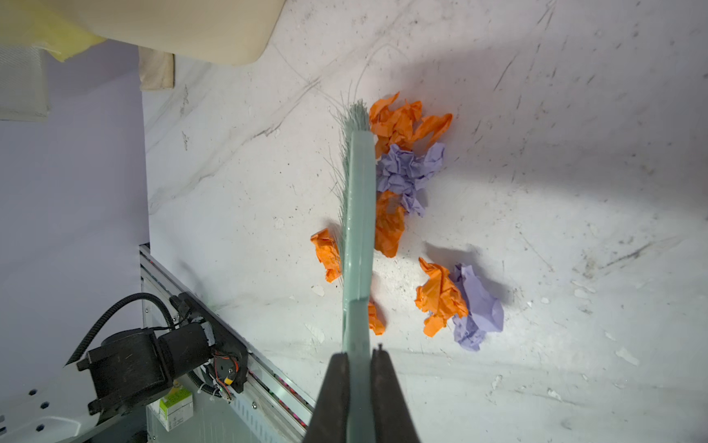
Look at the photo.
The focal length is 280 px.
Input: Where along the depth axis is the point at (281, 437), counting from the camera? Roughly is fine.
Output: Close to 37cm.
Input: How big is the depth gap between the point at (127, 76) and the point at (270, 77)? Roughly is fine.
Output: The point at (127, 76) sits 23cm further back.
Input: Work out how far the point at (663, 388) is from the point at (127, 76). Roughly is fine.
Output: I get 78cm.
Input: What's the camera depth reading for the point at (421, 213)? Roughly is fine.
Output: The point at (421, 213) sits about 21cm away.
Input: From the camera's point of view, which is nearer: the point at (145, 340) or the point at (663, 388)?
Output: the point at (663, 388)
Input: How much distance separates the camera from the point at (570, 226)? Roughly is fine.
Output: It's roughly 16cm from the lens.
